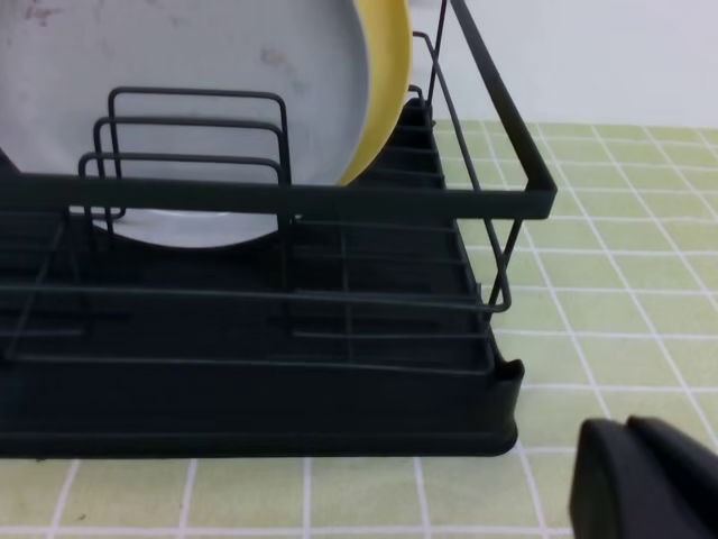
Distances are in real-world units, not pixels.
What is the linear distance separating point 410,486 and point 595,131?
41.3 centimetres

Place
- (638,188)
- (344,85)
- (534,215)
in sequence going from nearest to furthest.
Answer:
(534,215)
(344,85)
(638,188)

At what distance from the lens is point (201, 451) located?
0.307m

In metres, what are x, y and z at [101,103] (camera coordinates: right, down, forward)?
(-0.131, -0.099, 0.368)

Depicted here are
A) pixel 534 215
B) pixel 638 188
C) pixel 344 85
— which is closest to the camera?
pixel 534 215

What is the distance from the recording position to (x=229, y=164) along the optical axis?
382 mm

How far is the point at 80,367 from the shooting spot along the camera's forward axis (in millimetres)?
328

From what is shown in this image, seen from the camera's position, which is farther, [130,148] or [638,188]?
[638,188]

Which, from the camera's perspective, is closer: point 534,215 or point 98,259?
point 534,215

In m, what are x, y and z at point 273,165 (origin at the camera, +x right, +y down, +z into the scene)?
(-0.040, -0.068, 0.376)

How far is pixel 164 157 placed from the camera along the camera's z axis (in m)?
0.370

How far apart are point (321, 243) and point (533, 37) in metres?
0.291

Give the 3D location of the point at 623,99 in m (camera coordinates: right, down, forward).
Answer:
(0.243, -0.167, 0.606)

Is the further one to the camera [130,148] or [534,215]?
[130,148]

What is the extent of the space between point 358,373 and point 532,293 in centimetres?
13.8

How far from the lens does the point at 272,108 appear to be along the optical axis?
0.379m

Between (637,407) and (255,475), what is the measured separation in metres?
0.201

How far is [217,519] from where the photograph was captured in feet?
0.934

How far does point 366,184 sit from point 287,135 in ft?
0.345

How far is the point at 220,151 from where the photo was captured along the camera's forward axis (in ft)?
1.265

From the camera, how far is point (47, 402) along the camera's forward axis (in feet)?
1.022

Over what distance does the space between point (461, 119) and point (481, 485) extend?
370 millimetres

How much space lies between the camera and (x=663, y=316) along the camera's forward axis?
16.44 inches
